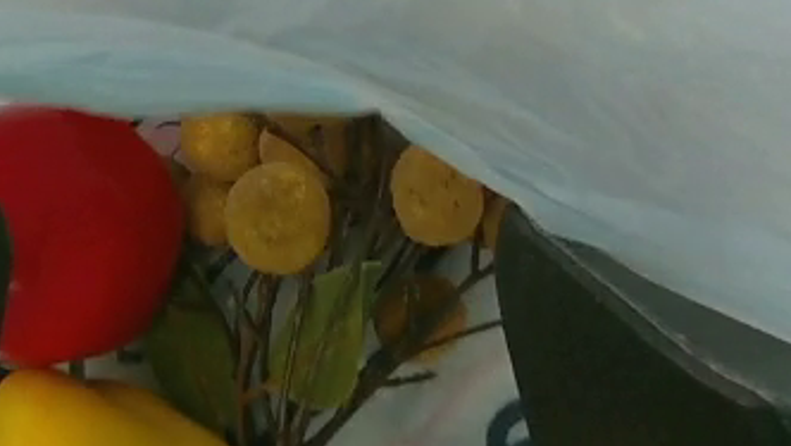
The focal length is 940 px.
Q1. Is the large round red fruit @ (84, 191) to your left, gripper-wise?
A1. Yes.

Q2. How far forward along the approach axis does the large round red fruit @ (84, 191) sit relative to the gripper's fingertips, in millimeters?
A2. Roughly 53mm.

